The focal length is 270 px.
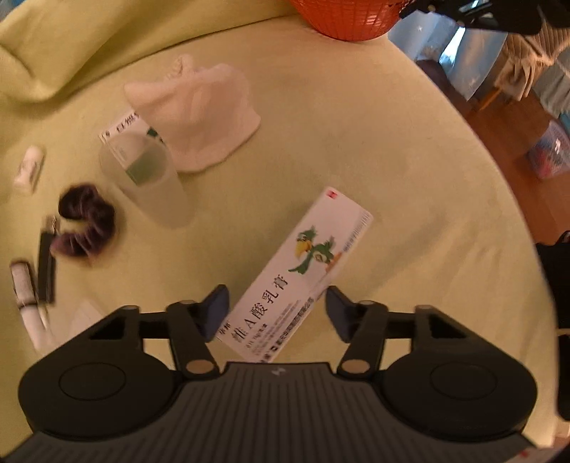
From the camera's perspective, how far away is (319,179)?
197 mm

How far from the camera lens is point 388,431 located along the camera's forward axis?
3.9 cm

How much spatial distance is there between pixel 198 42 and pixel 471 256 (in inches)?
14.68

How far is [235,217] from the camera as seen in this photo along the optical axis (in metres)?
0.18

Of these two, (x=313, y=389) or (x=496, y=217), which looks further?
(x=496, y=217)

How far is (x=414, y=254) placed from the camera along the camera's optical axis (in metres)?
0.18

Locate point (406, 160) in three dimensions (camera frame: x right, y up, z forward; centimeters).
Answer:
(11.0, 6.2, 20.7)

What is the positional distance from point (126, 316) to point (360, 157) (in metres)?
0.20

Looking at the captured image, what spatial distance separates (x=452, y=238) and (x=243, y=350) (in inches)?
7.10

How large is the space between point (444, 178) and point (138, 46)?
0.39 meters

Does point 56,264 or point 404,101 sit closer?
point 56,264

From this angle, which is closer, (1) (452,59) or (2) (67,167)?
(2) (67,167)

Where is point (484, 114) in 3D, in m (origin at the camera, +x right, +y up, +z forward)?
(0.873, 0.496, 0.800)

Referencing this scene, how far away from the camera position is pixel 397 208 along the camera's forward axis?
0.627 feet

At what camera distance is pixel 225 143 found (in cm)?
20.3

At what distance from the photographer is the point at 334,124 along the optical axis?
215 mm

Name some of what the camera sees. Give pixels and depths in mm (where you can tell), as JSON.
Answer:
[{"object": "clear cup", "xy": [149, 185]}, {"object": "green-and-white carton", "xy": [120, 131]}, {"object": "white cloth", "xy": [202, 118]}, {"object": "yellow-green blanket", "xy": [374, 142], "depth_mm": 211}, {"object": "black clip", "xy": [46, 263]}, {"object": "long white ointment box", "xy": [303, 263]}]

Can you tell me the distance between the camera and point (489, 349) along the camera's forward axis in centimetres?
5.5
